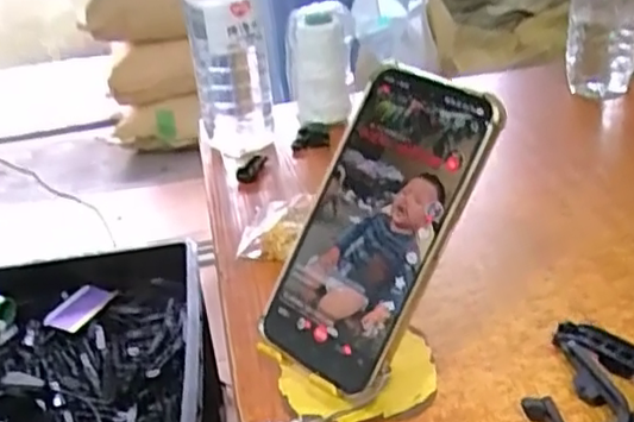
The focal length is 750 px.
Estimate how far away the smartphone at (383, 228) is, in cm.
39.4
